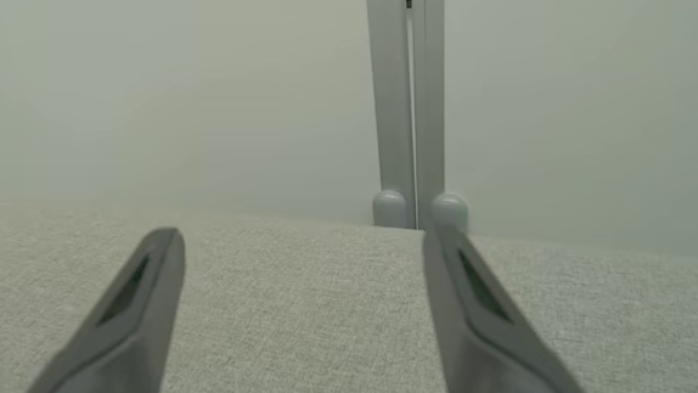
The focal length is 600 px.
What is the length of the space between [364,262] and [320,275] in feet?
0.09

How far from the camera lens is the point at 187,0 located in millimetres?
651

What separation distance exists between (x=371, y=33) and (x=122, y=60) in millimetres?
322

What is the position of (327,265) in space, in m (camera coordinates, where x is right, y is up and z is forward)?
(-0.012, -0.039, 0.335)

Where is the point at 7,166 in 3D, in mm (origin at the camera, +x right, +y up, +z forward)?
(-528, 47, 874)

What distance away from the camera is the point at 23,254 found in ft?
1.21

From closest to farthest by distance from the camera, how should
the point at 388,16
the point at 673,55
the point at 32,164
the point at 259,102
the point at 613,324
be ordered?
the point at 613,324
the point at 673,55
the point at 388,16
the point at 259,102
the point at 32,164

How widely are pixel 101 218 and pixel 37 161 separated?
52.4 centimetres

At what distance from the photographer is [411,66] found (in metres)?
0.61

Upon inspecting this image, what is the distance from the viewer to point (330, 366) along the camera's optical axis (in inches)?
10.11

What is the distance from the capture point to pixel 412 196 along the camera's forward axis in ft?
2.24

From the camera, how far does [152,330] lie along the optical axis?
0.09 m

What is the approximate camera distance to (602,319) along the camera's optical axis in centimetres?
28.0

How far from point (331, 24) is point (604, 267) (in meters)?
0.39

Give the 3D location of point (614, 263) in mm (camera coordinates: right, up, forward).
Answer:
(137, -35, 327)

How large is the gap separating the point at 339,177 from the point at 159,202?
0.27 m

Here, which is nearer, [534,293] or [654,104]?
[534,293]

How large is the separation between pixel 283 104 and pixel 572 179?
31.0 centimetres

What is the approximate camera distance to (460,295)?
0.303 ft

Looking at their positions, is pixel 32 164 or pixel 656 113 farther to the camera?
pixel 32 164

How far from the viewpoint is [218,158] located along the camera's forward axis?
2.428ft

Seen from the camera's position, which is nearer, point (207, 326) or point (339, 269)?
point (207, 326)

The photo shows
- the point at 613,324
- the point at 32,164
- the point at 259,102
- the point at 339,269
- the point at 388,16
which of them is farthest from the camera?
the point at 32,164
